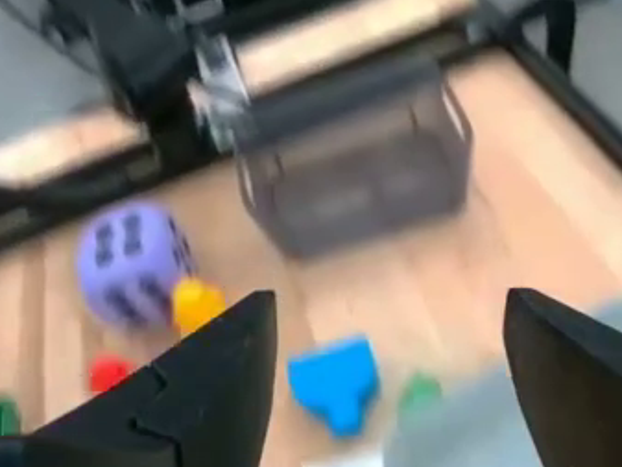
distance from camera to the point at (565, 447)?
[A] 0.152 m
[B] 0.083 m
B
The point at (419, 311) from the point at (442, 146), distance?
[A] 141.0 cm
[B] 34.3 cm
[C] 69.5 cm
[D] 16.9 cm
D
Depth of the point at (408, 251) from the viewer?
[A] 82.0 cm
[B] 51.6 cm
B
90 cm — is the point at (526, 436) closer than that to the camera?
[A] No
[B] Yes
B
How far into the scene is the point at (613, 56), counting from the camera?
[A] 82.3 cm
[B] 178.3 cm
B
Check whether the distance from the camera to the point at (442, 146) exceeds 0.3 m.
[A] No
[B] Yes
B
